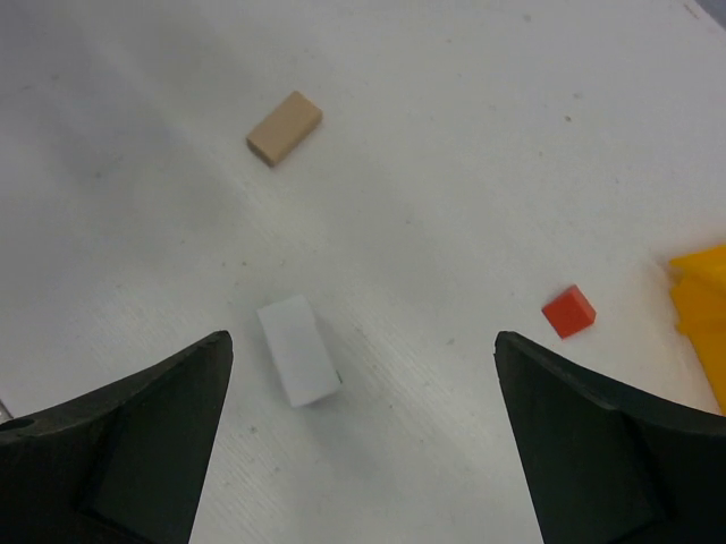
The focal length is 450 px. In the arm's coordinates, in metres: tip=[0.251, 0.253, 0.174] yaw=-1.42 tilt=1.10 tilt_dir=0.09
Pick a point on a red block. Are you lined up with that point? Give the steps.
Red block: pixel (571, 314)
Going straight down, the gripper lands at: (343, 359)
Gap right in the picture ≈ 0.178 m
Gap up in the picture ≈ 0.034 m
Picture right, in the arm's axes = (cos(yaw), sin(yaw)) = (cos(-1.42), sin(-1.42)) = (0.150, -0.989)
Picture up, in the arm's axes = (-sin(yaw), cos(yaw)) = (0.989, 0.150)
Move = gap right × picture right + gap up × picture up = 0.178 × (0.150, -0.989) + 0.034 × (0.989, 0.150) = (0.060, -0.171) m
Target = tip + move = (0.251, 0.253) + (0.060, -0.171) = (0.311, 0.082) m
Length of the move = √(0.060² + (-0.171)²) = 0.181 m
Lined up (within 0.02 m)? 0.181 ≥ 0.02, so no
